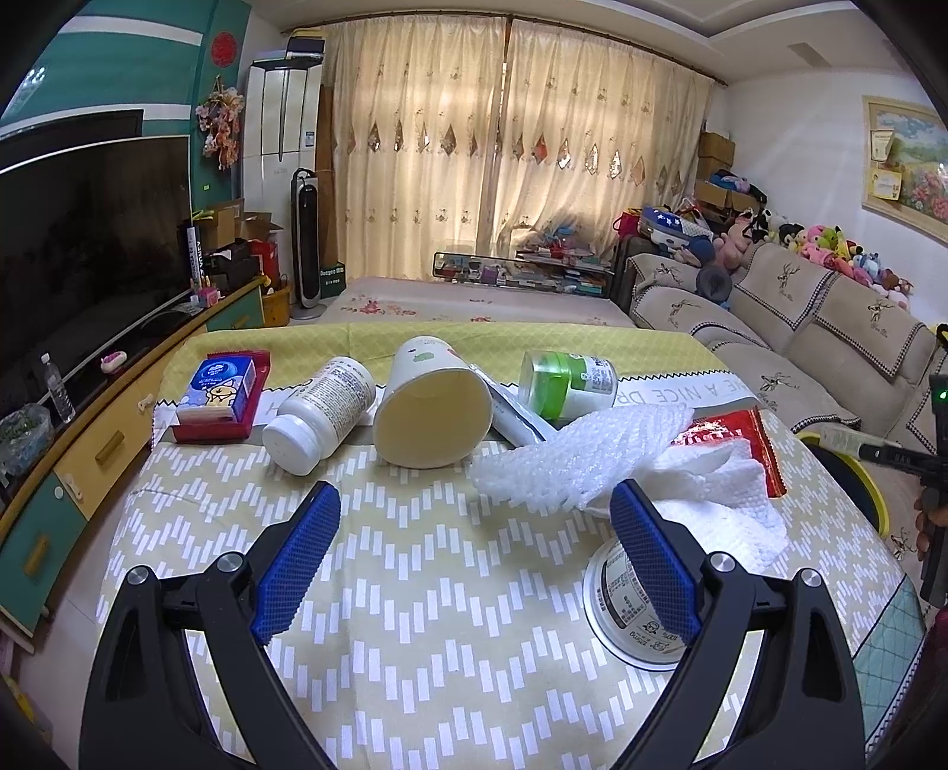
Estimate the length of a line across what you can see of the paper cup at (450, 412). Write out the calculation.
Real span ≈ 6.7 cm
Edge pixels: (384, 391), (490, 425)
Span in the image = √((490 - 384)² + (425 - 391)²) = 111 px
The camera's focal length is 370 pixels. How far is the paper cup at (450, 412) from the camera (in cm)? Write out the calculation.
Depth = focal length · real span / span in the image = 370 · 6.7 / 111 = 22.3 cm
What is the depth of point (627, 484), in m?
0.100
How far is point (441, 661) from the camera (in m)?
0.129
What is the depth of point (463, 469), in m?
0.234
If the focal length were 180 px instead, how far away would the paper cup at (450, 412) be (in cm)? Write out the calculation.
Depth = focal length · real span / span in the image = 180 · 6.7 / 111 = 10.9 cm
